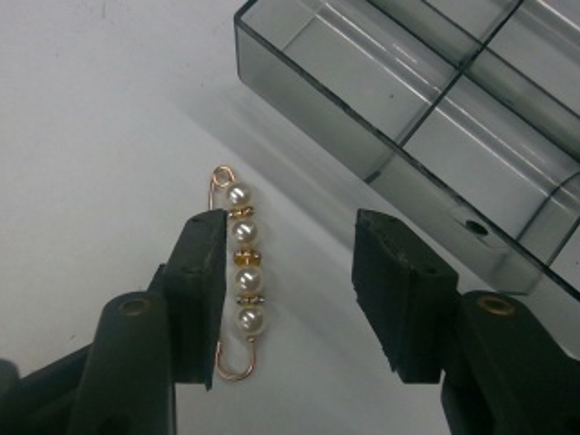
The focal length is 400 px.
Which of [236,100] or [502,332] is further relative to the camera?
[236,100]

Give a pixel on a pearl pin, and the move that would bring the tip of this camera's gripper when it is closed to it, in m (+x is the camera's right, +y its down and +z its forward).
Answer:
(243,272), offset (-0.015, 0.013, 0.027)

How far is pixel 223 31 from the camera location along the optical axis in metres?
0.16

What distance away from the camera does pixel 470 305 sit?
7.0cm

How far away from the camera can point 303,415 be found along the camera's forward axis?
137 millimetres

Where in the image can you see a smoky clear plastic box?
(379,100)

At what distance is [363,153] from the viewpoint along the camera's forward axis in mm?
128

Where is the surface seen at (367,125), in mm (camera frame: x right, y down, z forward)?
(21, -25, 111)

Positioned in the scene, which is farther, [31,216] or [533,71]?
[533,71]

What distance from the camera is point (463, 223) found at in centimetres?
11.9

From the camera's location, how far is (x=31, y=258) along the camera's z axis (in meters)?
0.14

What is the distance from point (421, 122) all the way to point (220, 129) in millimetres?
75

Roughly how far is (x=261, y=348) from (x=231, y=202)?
0.05 metres

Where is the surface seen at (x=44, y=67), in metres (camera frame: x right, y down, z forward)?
(-0.098, -0.060, 0.148)

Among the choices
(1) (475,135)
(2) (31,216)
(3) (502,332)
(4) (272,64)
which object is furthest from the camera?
(1) (475,135)

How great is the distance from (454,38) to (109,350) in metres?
0.17

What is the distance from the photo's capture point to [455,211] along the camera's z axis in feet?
0.38

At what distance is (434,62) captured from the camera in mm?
165

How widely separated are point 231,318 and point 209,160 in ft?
0.20
